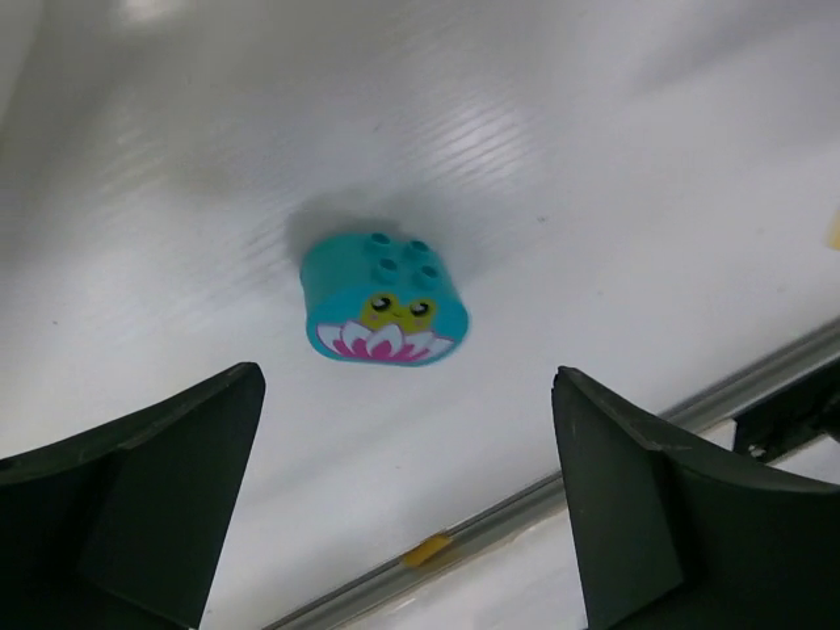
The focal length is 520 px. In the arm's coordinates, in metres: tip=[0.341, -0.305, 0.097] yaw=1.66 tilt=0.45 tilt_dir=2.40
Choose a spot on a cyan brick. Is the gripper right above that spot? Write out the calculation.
Cyan brick: pixel (382, 299)
Going straight down, the gripper lands at: (361, 301)
Error right in the image ≈ 0.008 m
Error up in the image ≈ -0.002 m
Image right, in the arm's axes = (cos(yaw), sin(yaw)) = (cos(1.66), sin(1.66)) = (-0.089, 0.996)
Image up, in the arm's axes = (-sin(yaw), cos(yaw)) = (-0.996, -0.089)
Move = error right × image right + error up × image up = 0.008 × (-0.089, 0.996) + (-0.002) × (-0.996, -0.089) = (0.001, 0.008) m
Target = tip + move = (0.341, -0.305) + (0.001, 0.008) = (0.342, -0.297) m
Length of the move = √(0.001² + 0.008²) = 0.008 m
Lined up (within 0.02 m)? 0.008 < 0.02, so yes
